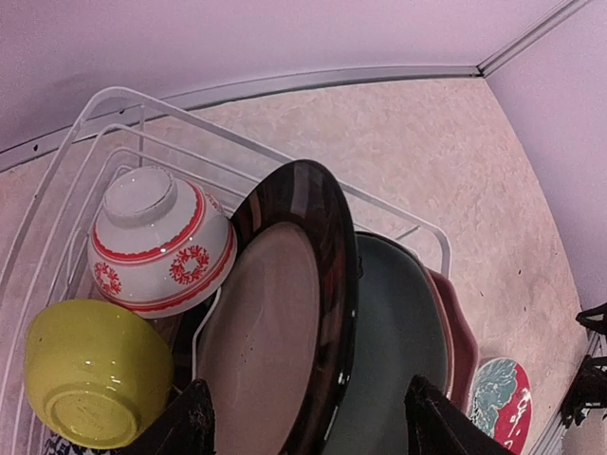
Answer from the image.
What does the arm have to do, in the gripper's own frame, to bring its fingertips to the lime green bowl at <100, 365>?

11.4 cm left; 4.8 cm down; 4.1 cm forward.

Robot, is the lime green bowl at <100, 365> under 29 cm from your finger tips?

Yes.

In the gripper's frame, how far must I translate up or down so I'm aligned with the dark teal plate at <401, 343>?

3.9 cm down.

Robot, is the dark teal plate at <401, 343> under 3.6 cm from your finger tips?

No.

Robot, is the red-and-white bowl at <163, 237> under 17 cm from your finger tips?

Yes.

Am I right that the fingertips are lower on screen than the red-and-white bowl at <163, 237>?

Yes.

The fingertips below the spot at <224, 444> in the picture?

No.

